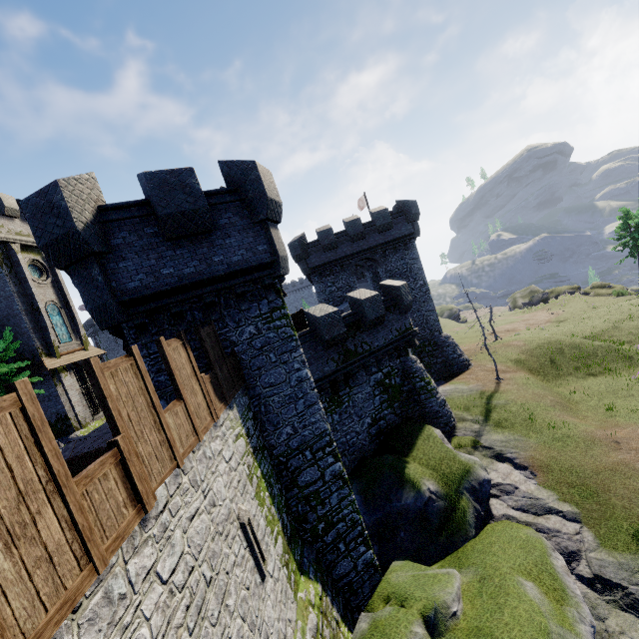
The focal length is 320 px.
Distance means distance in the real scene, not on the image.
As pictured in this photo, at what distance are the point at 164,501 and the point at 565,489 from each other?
1674 centimetres

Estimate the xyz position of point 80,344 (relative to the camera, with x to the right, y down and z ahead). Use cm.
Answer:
(-2255, 240, 3012)

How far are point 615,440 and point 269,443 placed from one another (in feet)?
55.3

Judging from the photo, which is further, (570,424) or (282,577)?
(570,424)

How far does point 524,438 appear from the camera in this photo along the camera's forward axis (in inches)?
685

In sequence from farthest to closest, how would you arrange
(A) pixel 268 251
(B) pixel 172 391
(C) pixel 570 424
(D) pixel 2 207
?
(D) pixel 2 207
(C) pixel 570 424
(A) pixel 268 251
(B) pixel 172 391

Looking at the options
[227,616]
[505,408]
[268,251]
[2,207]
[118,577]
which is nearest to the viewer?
[118,577]

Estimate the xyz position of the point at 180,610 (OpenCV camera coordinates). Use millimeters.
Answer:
(-1914, 4000, 4391)

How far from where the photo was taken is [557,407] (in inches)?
768

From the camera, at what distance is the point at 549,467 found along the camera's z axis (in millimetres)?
15211

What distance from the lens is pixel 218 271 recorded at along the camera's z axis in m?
9.77

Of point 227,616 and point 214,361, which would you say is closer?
point 227,616

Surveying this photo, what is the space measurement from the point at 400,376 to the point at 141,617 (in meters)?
18.1

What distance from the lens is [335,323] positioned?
55.4ft

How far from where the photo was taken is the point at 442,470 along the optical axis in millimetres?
15688

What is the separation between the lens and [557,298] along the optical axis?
59.3m

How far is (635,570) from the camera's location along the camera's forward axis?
10.7 meters

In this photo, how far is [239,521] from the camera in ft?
22.5

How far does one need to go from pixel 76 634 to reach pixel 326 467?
9210 millimetres

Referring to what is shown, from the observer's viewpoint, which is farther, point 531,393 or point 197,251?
point 531,393

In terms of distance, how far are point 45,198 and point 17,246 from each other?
26.8 metres

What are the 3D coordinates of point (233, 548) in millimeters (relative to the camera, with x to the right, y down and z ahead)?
(-1699, 4508, 6285)

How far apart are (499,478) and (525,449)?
7.72ft
